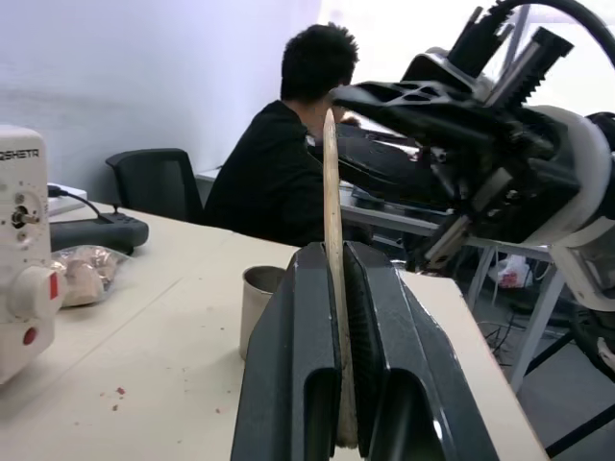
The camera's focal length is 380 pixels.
[request] Which is at less depth: the spot at pixel (x=493, y=155) or the spot at pixel (x=425, y=356)?
A. the spot at pixel (x=425, y=356) B. the spot at pixel (x=493, y=155)
[reply] A
[request] i need the depth for the spot at pixel (x=315, y=257)
A. 26 mm B. 46 mm C. 83 mm D. 14 mm
[reply] C
[request] Report the depth value at the spot at pixel (x=604, y=265).
A. 281 mm B. 193 mm
[reply] B
[request] Guess how far the spot at pixel (x=334, y=325) is from the lens.
A. 121 mm B. 65 mm
[reply] B
[request] Does the spot at pixel (x=86, y=397) appear deeper in the image than the spot at pixel (x=354, y=426)?
A. Yes B. No
[reply] A
[request] Estimate, in the real 3D scene, the distance from the spot at pixel (x=493, y=155) to the spot at pixel (x=315, y=257).
A. 109 mm B. 190 mm
[reply] A
